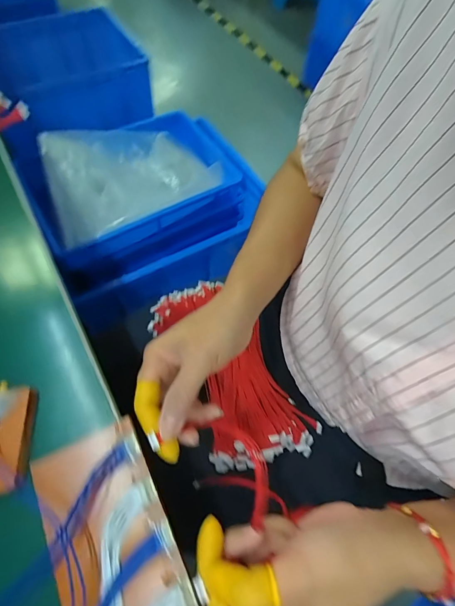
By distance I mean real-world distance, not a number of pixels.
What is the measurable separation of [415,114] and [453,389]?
175 mm

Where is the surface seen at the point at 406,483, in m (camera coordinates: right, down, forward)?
(0.188, 0.189, 0.342)

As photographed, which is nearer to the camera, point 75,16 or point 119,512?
point 119,512

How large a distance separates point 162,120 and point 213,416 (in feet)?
2.488

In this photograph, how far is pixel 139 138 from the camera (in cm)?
78.1

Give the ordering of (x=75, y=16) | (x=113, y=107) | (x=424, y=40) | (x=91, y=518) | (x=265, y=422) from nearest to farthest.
(x=424, y=40)
(x=91, y=518)
(x=265, y=422)
(x=75, y=16)
(x=113, y=107)

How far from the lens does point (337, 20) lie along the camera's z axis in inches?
52.28

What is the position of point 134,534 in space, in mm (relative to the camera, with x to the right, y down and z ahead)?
(-61, 153, 215)

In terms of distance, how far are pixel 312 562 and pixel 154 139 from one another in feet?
2.790

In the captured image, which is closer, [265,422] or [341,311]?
[341,311]

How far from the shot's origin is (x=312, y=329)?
13.15 inches

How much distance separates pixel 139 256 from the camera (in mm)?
752

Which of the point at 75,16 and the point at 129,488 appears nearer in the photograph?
the point at 129,488

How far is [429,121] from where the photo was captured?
194 mm

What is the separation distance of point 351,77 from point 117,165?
63.6cm

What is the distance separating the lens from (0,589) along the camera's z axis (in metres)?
0.204

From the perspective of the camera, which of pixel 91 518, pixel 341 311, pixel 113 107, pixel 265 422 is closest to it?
pixel 91 518

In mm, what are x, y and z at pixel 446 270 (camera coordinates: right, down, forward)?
(138, -21, 205)

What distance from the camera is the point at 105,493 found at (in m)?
0.224

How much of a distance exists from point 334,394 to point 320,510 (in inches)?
4.24

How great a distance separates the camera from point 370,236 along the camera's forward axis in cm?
23.4

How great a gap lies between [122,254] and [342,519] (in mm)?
633

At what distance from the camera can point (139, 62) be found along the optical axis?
1025 mm
